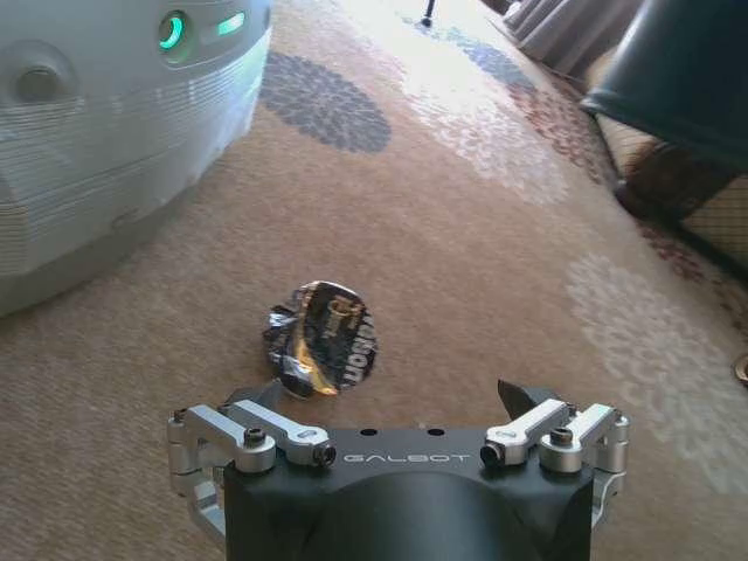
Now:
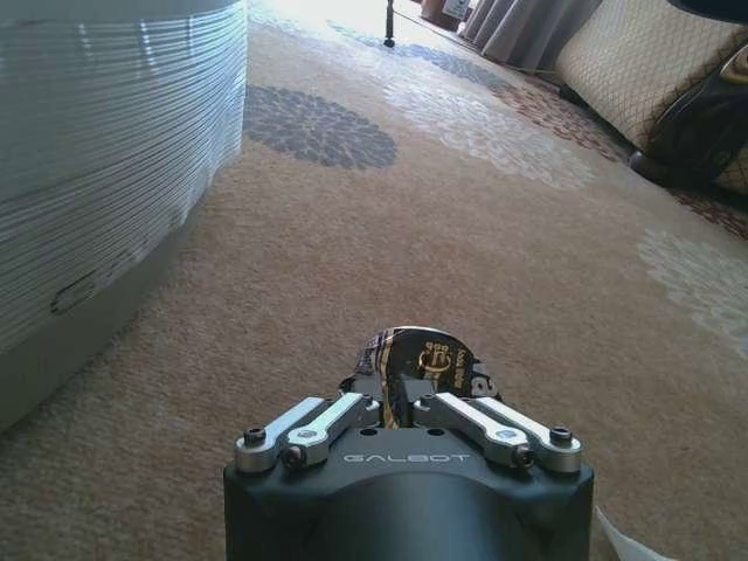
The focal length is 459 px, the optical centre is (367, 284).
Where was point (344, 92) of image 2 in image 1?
[362, 72]
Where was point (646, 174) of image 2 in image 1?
[624, 202]
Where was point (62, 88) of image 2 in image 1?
[142, 118]
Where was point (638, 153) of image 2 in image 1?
[622, 181]
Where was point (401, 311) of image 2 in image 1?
[341, 272]
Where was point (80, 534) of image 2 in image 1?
[104, 353]
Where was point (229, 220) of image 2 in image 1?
[232, 176]
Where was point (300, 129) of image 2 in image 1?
[311, 104]
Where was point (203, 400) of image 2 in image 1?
[186, 299]
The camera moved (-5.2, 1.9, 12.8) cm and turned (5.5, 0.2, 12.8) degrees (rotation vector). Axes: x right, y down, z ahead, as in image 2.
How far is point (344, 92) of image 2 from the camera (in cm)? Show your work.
Same point in image 1: (362, 72)
Lens distortion: small
Corrected for the turn = (362, 72) rotated by (-5.5, -0.2, -12.8) degrees = (320, 129)
Shift in y = 129 - 92 = 37 px
Pixels from centre = 129 - 284 = -155 px
Depth = (focal length * move down - pixels from centre * move ahead) / shift = (459 * 1.9 - (-155) * 12.8) / 37 = (872.1 - (-1984)) / 37 = 2856.1 / 37 = 77.2 cm
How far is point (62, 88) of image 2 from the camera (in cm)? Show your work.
Same point in image 1: (142, 118)
Lens distortion: small
Corrected for the turn = (142, 118) rotated by (-5.5, -0.2, -12.8) degrees = (120, 218)
Shift in y = 218 - 88 = 130 px
Pixels from centre = 218 - 284 = -66 px
Depth = (focal length * move down - pixels from centre * move ahead) / shift = (459 * 1.9 - (-66) * 12.8) / 130 = (872.1 - (-844.8)) / 130 = 1716.9 / 130 = 13.2 cm
